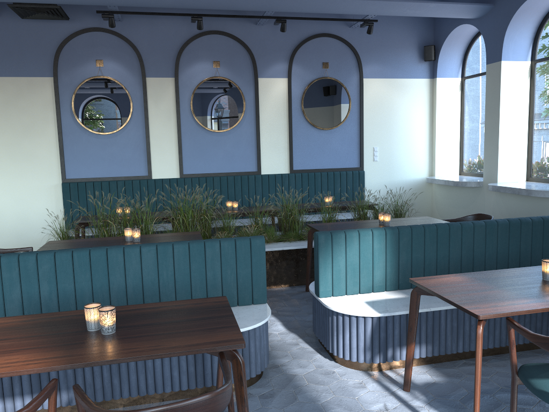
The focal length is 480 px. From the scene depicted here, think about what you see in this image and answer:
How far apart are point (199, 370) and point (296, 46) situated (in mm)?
5886

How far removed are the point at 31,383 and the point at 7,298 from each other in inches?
24.0

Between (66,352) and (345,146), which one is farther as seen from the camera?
(345,146)

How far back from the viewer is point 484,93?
25.2ft

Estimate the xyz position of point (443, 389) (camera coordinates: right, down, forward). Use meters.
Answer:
(1.10, 1.20, 3.11)

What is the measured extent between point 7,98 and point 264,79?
3.76 metres

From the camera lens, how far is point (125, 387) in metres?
2.94

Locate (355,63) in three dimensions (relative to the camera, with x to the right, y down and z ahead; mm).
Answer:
(1345, -2365, 7871)

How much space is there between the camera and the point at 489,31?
675 cm

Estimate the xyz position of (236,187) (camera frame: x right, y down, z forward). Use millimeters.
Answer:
(-612, -295, 7591)

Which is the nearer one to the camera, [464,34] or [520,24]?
[520,24]

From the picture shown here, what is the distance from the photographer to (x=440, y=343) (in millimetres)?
3421

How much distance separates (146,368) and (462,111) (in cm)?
716

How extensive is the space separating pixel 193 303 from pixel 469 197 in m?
5.96

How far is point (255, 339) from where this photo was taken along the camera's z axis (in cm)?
318

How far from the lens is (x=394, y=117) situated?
813 cm

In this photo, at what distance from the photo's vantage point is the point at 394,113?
813 cm

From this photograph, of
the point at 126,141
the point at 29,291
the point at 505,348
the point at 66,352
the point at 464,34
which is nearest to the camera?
the point at 66,352

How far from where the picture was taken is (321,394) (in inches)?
122

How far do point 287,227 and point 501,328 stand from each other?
2.81 meters

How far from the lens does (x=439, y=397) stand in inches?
119

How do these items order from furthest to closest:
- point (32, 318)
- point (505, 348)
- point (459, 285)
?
1. point (505, 348)
2. point (459, 285)
3. point (32, 318)

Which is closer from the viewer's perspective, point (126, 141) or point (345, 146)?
point (126, 141)
